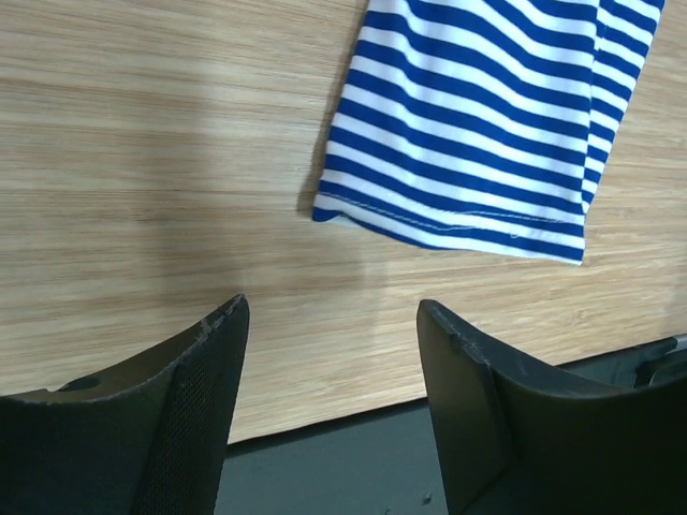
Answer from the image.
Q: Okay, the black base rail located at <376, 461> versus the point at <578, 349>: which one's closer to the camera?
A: The black base rail located at <376, 461>, it seems.
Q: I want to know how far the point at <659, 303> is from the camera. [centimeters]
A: It's roughly 28.0 centimeters from the lens.
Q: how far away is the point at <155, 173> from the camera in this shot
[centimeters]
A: Depth: 12.8 centimeters.
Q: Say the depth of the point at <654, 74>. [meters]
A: That's 0.214 meters.
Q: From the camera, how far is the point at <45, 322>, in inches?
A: The camera is 5.0 inches from the point at <45, 322>.
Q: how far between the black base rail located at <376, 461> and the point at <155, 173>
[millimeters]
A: Looks like 161 millimeters.
